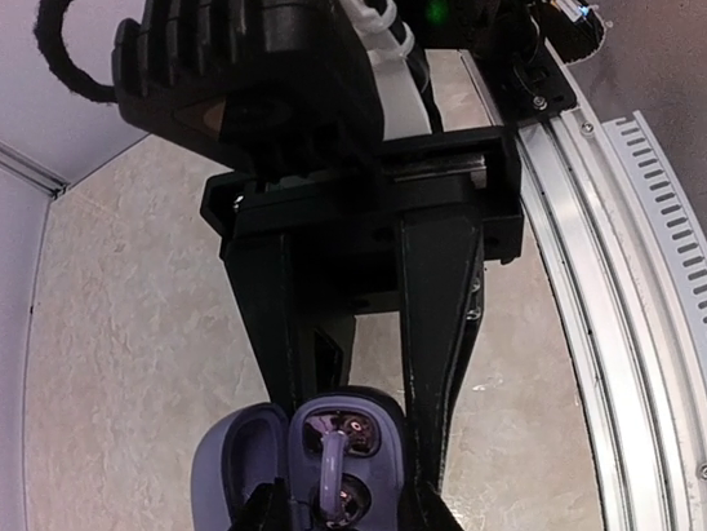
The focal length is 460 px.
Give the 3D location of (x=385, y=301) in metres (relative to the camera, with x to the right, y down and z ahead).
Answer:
(0.011, 0.013, 0.165)

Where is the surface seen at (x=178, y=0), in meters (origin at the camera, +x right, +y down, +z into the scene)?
(-0.024, -0.037, 0.052)

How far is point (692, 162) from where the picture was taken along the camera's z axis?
28.8 cm

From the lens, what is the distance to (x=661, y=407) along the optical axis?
0.813ft

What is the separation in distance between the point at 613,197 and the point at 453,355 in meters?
0.278

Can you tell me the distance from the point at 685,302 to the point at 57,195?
0.944 meters

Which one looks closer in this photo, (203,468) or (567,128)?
(203,468)

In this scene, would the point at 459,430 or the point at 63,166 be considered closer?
the point at 459,430

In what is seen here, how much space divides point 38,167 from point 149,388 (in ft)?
1.822

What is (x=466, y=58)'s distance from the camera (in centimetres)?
41.5

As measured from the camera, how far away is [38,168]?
69.9 centimetres

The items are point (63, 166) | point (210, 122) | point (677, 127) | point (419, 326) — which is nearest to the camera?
point (210, 122)

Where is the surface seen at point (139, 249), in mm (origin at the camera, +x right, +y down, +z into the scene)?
(-263, -20, 520)

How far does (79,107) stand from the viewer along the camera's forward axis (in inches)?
24.27

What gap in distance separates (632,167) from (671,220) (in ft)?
0.175

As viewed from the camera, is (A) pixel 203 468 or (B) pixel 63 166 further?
(B) pixel 63 166

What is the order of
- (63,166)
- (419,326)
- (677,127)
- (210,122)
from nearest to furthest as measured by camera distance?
(210,122) → (419,326) → (677,127) → (63,166)

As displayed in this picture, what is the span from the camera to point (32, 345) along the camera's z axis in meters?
0.574

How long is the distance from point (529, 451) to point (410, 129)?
0.246m

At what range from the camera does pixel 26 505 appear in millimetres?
476

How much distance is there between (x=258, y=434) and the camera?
94mm

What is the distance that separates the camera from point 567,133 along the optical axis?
1.128 ft

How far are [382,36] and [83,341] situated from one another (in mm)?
575
